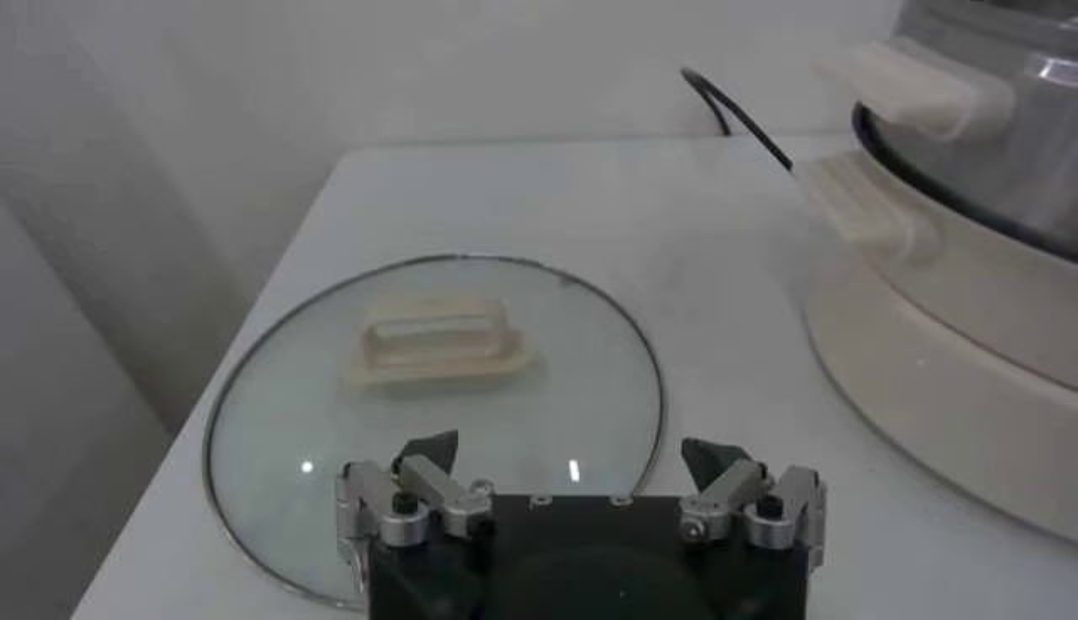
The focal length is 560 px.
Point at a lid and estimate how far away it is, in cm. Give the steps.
Pixel: (477, 346)
Edge pixels: (211, 500), (635, 326)
Size in pixels = sqrt((635 - 211)^2 + (500 - 326)^2) = 458 px
Actual size ≈ 27.8 cm
Distance = focal length * actual size / size in pixels = 560 * 27.8 / 458 = 34.0 cm
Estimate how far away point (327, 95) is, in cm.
59.3
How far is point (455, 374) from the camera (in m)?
0.324
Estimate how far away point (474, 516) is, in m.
0.150
